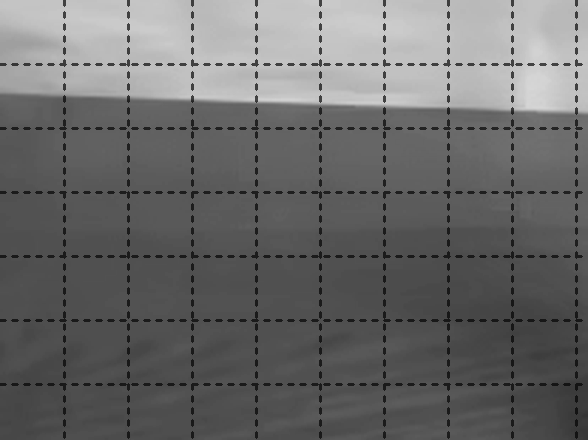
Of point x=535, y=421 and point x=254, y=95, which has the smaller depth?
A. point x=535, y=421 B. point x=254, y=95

A

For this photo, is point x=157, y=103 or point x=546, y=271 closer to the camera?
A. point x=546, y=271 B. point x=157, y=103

A

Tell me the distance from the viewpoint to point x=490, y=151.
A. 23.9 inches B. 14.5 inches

A

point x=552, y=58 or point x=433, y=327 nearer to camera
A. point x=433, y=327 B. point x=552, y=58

A

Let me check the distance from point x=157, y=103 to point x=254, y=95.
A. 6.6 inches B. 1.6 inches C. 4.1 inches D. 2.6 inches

D

